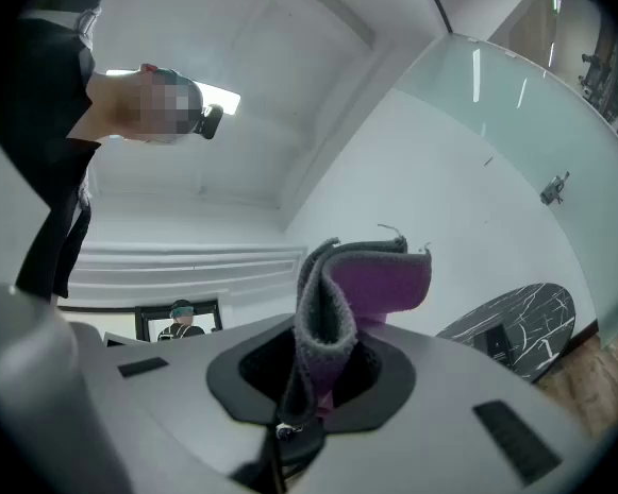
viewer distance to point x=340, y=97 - 138.5cm.
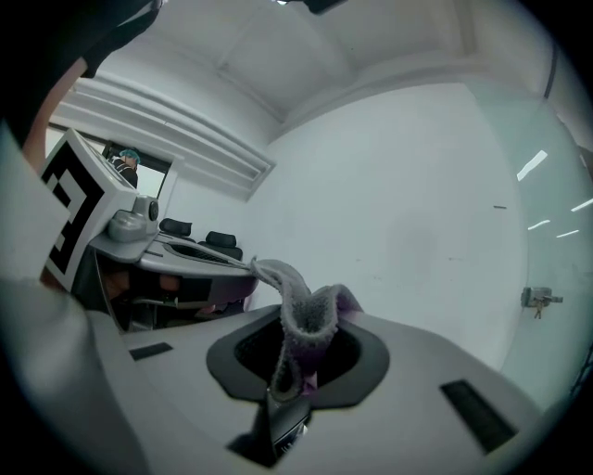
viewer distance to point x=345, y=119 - 101.1cm.
